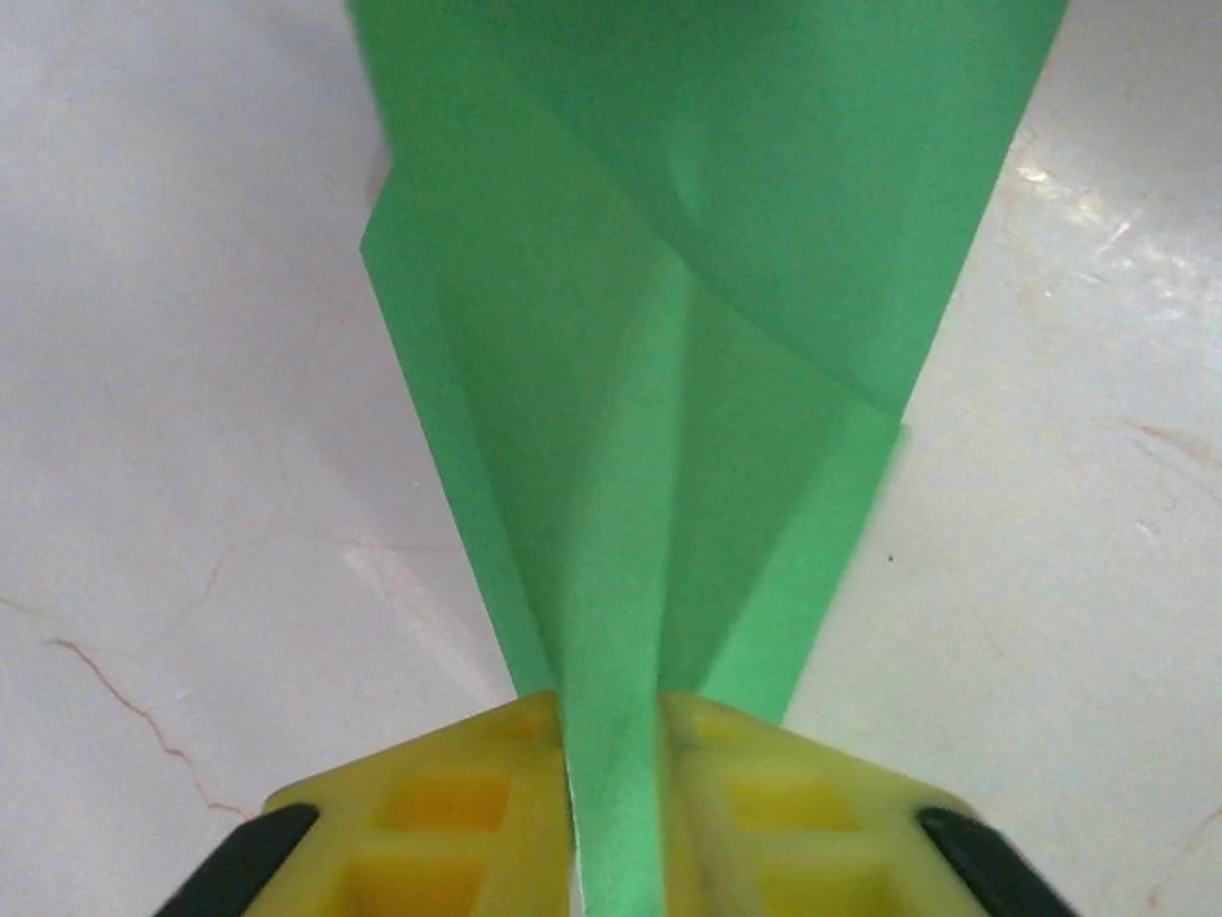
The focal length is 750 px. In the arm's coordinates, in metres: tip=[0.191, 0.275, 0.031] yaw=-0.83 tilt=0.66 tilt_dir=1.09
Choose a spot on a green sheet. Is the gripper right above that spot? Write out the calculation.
Green sheet: at (673, 228)
Where the gripper would land: (651, 701)
Error right in the picture ≈ 0.004 m
Error up in the picture ≈ 0.075 m
Picture right, in the arm's axes = (cos(yaw), sin(yaw)) = (cos(-0.83), sin(-0.83)) = (0.675, -0.738)
Picture up, in the arm's axes = (-sin(yaw), cos(yaw)) = (0.738, 0.675)
Move = error right × picture right + error up × picture up = 0.004 × (0.675, -0.738) + 0.075 × (0.738, 0.675) = (0.058, 0.048) m
Target = tip + move = (0.191, 0.275) + (0.058, 0.048) = (0.249, 0.323) m
Length of the move = √(0.058² + 0.048²) = 0.075 m
Lined up (within 0.02 m)? 0.075 ≥ 0.02, so no
